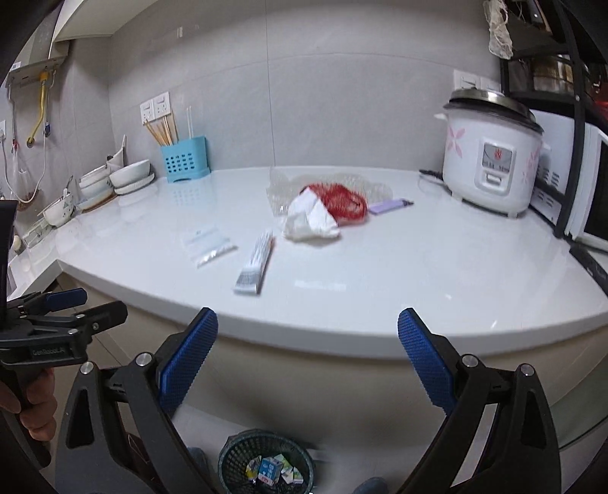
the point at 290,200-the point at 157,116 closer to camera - The point at 290,200.
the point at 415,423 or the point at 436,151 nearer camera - The point at 415,423.
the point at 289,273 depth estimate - 24.8cm.
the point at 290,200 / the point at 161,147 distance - 54.3cm.
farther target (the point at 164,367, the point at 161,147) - The point at 161,147.
